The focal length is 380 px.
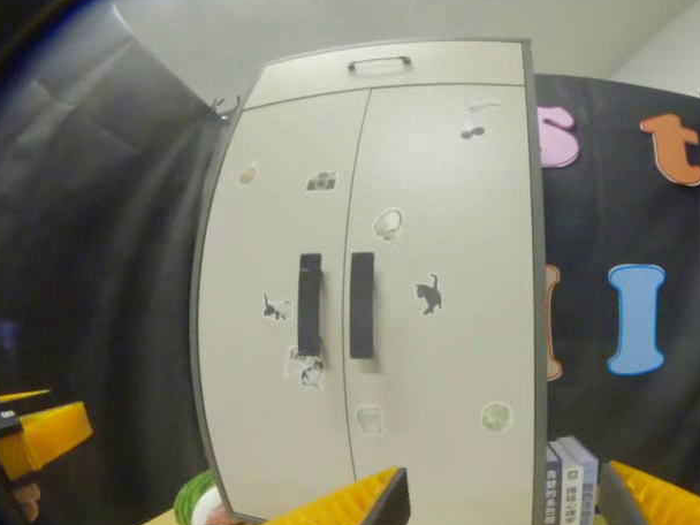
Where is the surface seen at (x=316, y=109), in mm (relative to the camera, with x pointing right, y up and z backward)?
(-90, 315, -639)

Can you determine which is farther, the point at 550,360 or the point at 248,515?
the point at 550,360

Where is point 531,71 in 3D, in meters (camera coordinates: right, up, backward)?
(0.277, 0.414, -0.541)

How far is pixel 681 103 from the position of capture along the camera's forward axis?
796 mm

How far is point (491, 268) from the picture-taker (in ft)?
1.577

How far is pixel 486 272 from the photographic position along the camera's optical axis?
482mm

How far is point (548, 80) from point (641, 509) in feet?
4.380

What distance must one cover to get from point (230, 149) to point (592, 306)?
0.976 metres

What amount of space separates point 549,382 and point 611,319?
0.268 metres

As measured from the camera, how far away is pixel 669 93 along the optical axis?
2.696ft

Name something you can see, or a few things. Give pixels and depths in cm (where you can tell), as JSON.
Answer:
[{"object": "cabinet", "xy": [374, 297], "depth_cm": 52.7}, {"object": "green roll", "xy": [191, 496]}]

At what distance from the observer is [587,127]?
909 millimetres

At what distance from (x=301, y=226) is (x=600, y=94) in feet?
3.552

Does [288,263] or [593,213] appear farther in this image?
[593,213]

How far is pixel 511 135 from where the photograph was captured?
51.5 centimetres

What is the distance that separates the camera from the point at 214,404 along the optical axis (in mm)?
622

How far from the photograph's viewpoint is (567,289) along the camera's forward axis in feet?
2.782
